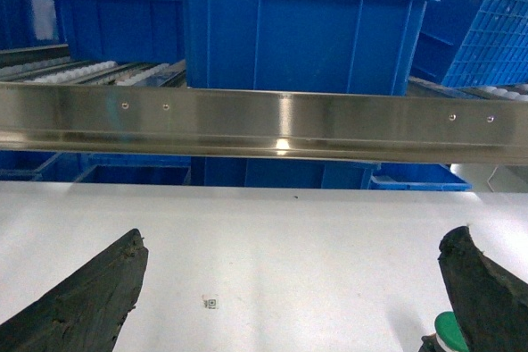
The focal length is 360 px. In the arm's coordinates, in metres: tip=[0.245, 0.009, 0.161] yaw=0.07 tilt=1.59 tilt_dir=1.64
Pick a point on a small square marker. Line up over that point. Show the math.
Small square marker: at (209, 303)
Spot straight below the gripper: below the picture
Gap right in the picture: about -0.063 m
Gap up in the picture: about 0.193 m
Picture right, in the arm's axes = (cos(yaw), sin(yaw)) = (cos(0.07), sin(0.07)) = (0.998, 0.070)
Picture up, in the arm's axes = (-sin(yaw), cos(yaw)) = (-0.070, 0.998)
Move = gap right * picture right + gap up * picture up = -0.063 * (0.998, 0.070) + 0.193 * (-0.070, 0.998) = (-0.076, 0.188) m
Target = tip + move = (0.245, 0.009) + (-0.076, 0.188) = (0.169, 0.197) m
Distance to move = sqrt((-0.076)^2 + 0.188^2) = 0.203 m
Lined up already (within 0.02 m)? 0.203 >= 0.02, so no
